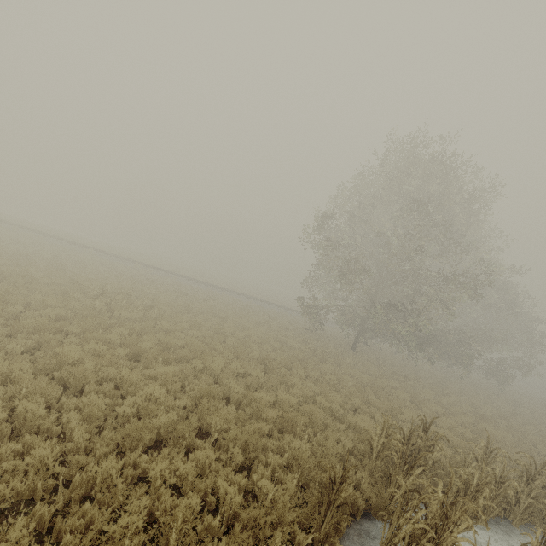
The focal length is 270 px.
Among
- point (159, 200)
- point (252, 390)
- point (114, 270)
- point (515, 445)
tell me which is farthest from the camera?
point (159, 200)

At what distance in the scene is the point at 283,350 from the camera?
16219 mm

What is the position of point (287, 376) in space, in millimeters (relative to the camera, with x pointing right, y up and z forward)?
(585, -4304, 11336)

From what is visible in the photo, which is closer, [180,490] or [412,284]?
[180,490]

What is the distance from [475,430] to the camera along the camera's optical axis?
1325cm

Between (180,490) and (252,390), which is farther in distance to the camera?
(252,390)

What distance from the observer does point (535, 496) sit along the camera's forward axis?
7.33 meters

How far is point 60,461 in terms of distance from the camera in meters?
4.84

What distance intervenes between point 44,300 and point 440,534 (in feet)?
44.8

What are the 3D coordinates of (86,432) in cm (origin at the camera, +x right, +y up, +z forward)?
(-370, -318, 542)

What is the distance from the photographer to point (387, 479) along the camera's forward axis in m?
7.25

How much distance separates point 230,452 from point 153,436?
1629 mm

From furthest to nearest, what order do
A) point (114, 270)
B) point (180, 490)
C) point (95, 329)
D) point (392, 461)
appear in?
1. point (114, 270)
2. point (95, 329)
3. point (392, 461)
4. point (180, 490)

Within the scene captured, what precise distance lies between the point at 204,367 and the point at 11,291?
8.26m

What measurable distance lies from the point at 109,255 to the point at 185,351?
24.8m

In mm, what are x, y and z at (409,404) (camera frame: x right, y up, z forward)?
(6955, -6695, 13867)

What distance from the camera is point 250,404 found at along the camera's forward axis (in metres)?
8.55

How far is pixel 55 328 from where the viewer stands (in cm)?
893

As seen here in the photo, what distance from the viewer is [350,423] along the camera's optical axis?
31.9 feet

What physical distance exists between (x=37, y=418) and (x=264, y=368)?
28.6ft

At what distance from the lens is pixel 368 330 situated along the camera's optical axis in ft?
74.9

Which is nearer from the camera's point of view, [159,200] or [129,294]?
[129,294]

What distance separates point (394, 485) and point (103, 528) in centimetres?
546
